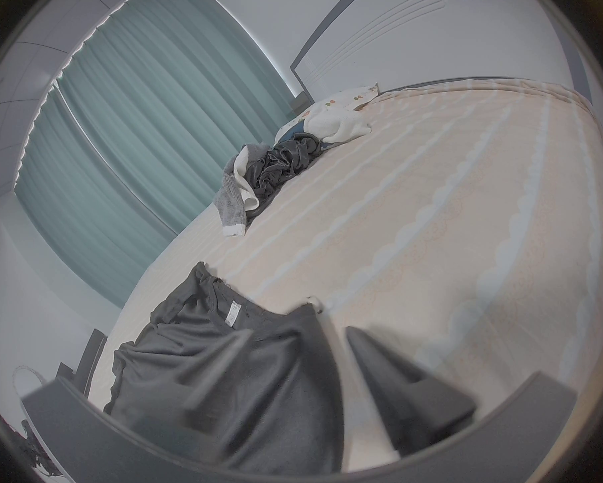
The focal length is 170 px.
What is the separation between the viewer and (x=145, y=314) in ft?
1.297

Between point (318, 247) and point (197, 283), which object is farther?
point (197, 283)

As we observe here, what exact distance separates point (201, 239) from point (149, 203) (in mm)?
1377

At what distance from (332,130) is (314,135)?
0.156 ft

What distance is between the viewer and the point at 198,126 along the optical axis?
3.771 feet

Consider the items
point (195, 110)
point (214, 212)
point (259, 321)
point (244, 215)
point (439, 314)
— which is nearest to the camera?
point (439, 314)

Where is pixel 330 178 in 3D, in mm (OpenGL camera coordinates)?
(53, 113, -302)

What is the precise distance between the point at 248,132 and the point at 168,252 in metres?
1.162

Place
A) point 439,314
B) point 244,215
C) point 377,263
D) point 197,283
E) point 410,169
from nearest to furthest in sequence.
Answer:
point 439,314, point 377,263, point 410,169, point 197,283, point 244,215

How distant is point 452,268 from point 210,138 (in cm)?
170.1

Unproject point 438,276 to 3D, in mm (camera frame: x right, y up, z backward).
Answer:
(94, -24, -99)

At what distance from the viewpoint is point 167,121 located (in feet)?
3.363

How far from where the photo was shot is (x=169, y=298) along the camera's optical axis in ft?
0.849

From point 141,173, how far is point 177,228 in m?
0.644

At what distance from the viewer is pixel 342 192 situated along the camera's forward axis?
9.62 inches

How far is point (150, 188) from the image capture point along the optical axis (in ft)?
4.004

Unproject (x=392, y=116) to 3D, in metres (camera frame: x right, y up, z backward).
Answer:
(0.249, 0.336, -0.374)

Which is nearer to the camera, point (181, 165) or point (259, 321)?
point (259, 321)

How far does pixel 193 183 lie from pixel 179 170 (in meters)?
0.178

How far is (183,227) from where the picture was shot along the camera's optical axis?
1507mm

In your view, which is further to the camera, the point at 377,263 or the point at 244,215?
the point at 244,215

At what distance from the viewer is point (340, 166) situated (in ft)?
1.028

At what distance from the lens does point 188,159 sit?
1248mm
